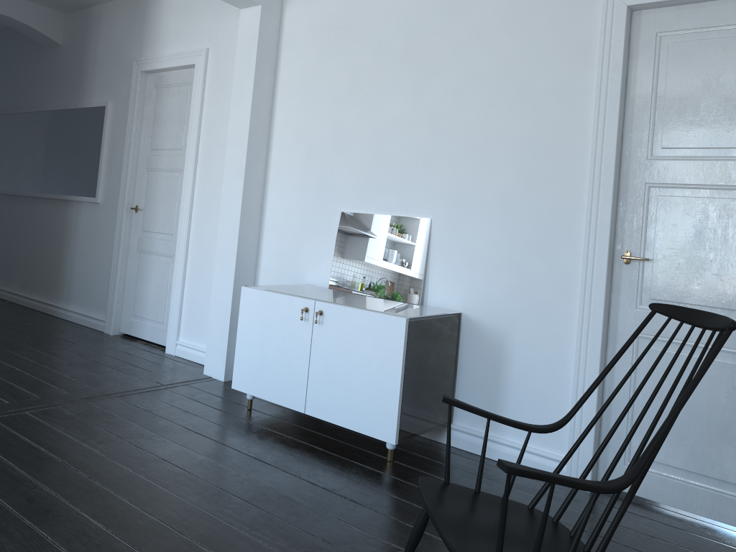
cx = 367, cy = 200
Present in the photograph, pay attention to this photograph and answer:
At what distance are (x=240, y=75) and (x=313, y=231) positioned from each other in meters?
1.27

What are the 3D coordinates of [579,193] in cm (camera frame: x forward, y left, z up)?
(319, -107, 3)

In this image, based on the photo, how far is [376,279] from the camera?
12.6ft

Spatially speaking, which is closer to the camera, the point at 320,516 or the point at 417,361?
the point at 320,516

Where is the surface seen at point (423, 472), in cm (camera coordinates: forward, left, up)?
(306, -27, -132)

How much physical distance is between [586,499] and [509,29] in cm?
241

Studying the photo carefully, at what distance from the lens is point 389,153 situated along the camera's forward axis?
3930 mm

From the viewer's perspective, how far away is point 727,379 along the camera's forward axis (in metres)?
2.77

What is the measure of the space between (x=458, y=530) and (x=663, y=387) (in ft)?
5.54

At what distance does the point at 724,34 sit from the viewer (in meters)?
2.90

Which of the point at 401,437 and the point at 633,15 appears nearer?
the point at 633,15

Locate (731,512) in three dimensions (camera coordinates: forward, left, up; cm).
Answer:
(272, -156, -134)

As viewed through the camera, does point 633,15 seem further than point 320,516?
Yes

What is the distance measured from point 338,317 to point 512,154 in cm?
127

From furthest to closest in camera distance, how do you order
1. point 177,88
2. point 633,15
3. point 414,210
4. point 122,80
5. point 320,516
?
1. point 122,80
2. point 177,88
3. point 414,210
4. point 633,15
5. point 320,516

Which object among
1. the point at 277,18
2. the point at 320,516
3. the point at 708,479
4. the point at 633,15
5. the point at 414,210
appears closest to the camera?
the point at 320,516

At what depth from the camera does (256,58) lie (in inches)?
176

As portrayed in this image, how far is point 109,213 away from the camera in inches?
228

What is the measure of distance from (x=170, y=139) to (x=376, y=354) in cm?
312

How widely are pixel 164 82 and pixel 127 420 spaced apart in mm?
3119

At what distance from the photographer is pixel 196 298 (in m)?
4.94

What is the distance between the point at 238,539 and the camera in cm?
227

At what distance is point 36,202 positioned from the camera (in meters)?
6.68
